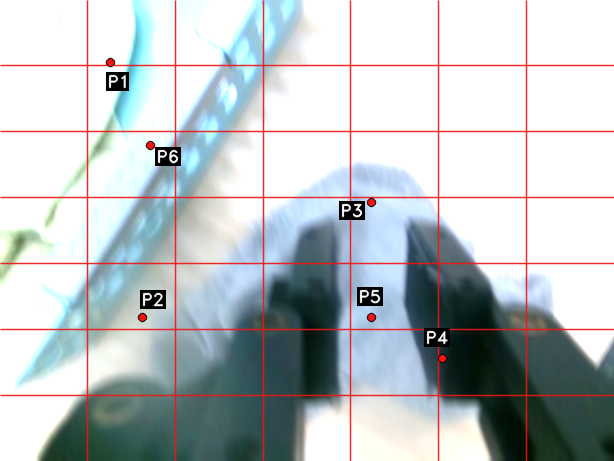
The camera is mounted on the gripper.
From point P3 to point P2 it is 120 mm.
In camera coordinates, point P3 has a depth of 186 mm.
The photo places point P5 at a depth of 183 mm.
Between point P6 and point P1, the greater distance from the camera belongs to point P1.
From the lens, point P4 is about 79 mm away.
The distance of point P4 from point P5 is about 105 mm.
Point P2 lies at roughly 202 mm from the camera.
